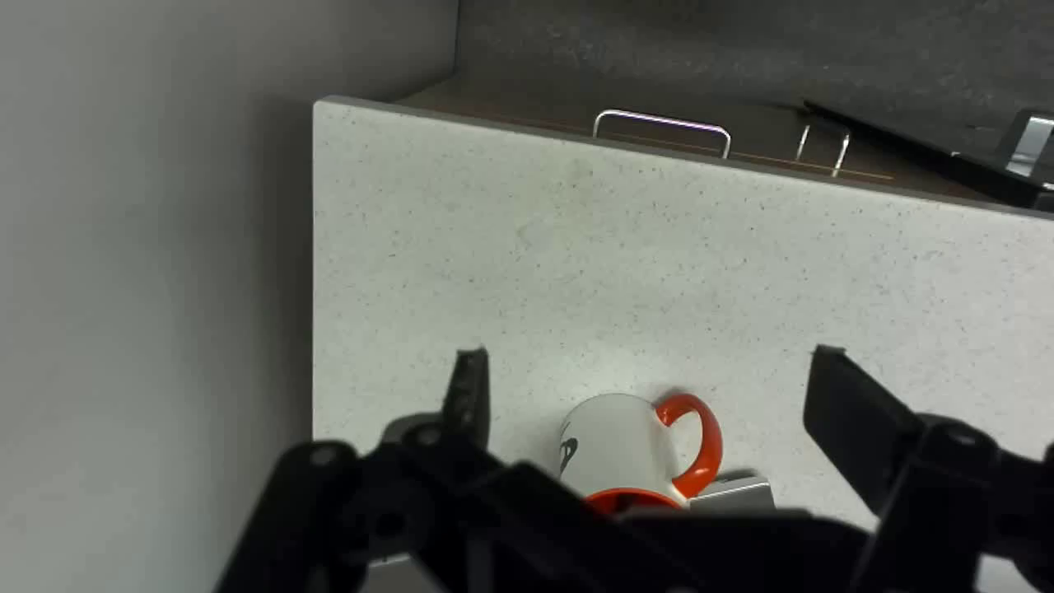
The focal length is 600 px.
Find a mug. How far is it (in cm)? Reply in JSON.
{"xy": [620, 472], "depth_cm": 35.8}
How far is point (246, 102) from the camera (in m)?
0.446
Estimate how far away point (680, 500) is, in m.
0.352
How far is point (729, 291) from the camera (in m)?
0.396
